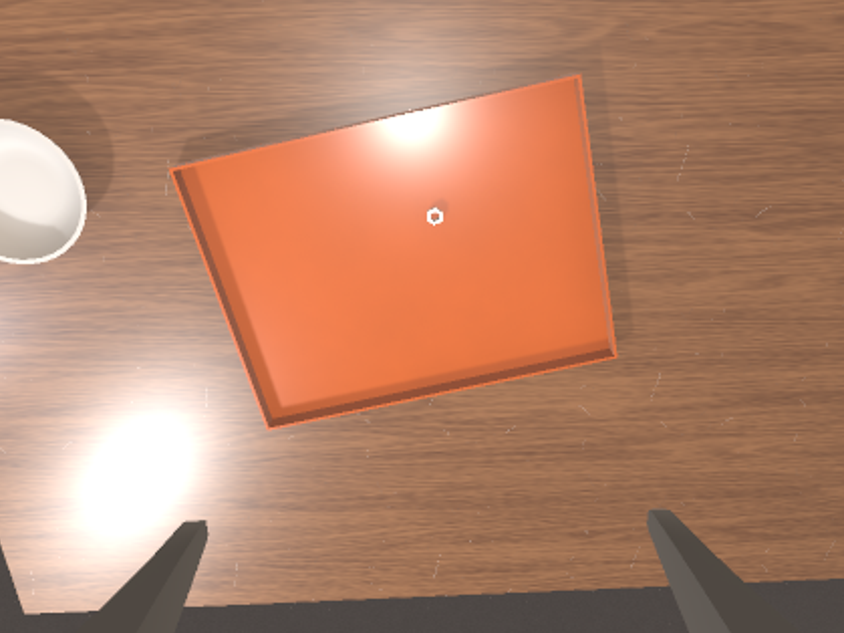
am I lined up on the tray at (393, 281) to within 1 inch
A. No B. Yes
A
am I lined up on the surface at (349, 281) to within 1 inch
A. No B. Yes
A
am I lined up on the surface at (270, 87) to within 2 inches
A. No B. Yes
A
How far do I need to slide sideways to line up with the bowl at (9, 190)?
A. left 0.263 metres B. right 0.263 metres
A
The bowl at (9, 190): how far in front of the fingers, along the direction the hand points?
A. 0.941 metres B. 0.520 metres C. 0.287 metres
C
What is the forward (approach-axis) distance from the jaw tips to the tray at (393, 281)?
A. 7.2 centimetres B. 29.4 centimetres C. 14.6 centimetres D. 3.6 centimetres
B
